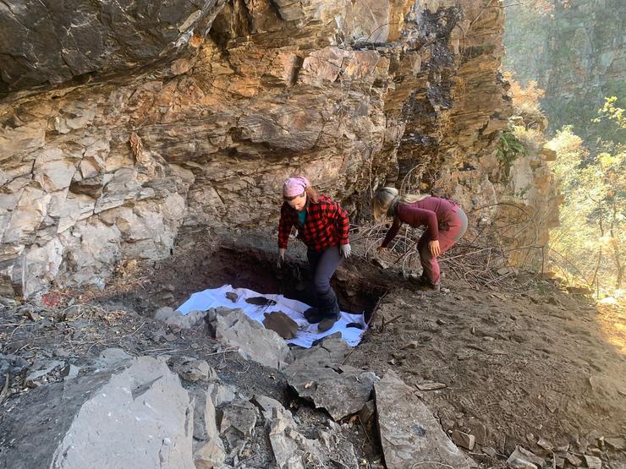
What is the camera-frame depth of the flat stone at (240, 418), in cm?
205.9
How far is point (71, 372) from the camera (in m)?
2.027
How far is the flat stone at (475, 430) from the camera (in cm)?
237.5
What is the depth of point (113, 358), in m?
2.330
